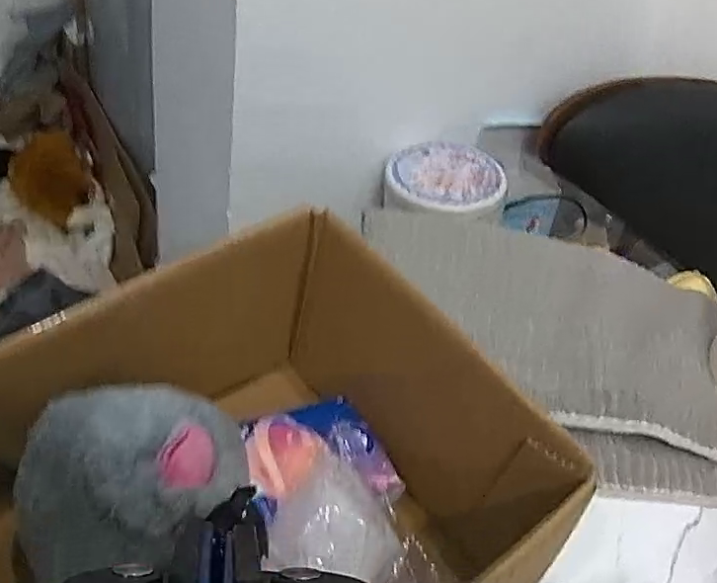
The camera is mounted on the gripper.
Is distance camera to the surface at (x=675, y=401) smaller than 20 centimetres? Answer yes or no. No.
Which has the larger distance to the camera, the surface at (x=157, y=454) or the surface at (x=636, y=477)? As for the surface at (x=157, y=454) and the surface at (x=636, y=477), the farther away is the surface at (x=636, y=477).
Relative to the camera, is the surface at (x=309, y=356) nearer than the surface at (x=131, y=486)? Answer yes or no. No.
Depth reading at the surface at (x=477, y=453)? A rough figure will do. In camera coordinates, the surface at (x=477, y=453) has a depth of 27 centimetres.
